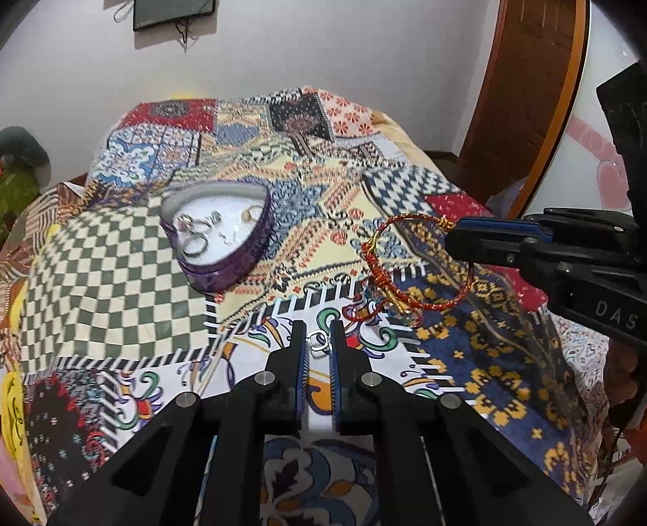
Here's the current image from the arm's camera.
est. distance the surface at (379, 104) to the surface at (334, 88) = 351mm
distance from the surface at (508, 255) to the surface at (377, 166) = 326mm
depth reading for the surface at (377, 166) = 386mm
